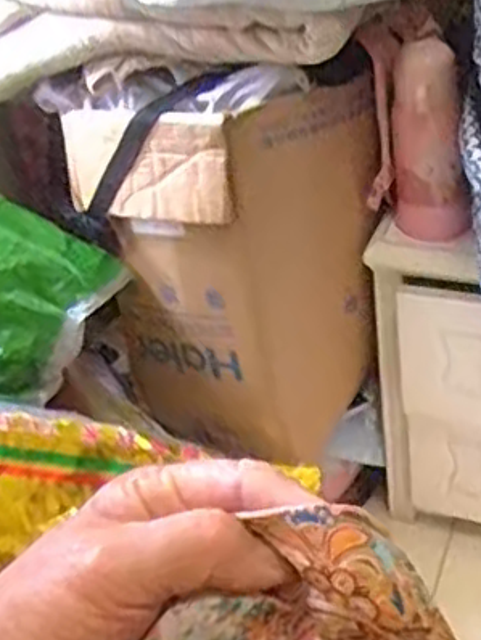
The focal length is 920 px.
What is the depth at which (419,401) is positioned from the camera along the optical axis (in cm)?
114.5

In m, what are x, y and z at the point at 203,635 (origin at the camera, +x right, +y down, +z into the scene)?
(-0.011, 0.098, 0.298)

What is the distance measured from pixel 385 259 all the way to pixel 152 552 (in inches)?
31.50

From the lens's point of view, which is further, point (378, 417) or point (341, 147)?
point (378, 417)

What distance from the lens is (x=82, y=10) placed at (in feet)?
3.187

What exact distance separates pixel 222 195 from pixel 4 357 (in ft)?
1.020

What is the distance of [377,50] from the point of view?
0.927 m

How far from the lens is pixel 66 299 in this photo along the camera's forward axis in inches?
40.29

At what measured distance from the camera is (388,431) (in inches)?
48.60

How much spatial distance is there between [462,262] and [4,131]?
2.403 feet

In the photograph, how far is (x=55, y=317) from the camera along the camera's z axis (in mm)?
1017

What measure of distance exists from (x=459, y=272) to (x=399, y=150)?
15.9 cm

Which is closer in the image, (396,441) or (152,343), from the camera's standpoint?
(152,343)

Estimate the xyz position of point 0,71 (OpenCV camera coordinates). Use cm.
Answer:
(-28.3, -29.4, 108.1)

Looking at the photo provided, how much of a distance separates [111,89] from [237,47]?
159mm

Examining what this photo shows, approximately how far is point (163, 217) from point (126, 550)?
74.1 cm

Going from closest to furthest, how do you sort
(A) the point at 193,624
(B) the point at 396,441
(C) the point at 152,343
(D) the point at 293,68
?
(A) the point at 193,624 → (D) the point at 293,68 → (C) the point at 152,343 → (B) the point at 396,441

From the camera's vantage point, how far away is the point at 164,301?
104.6 cm

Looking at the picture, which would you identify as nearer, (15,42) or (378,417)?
(15,42)

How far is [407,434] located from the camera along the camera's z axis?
3.935ft

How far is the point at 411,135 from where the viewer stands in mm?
959

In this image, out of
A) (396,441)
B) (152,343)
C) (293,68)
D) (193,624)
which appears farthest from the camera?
(396,441)

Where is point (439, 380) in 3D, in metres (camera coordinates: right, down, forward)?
(0.240, 0.072, 1.104)
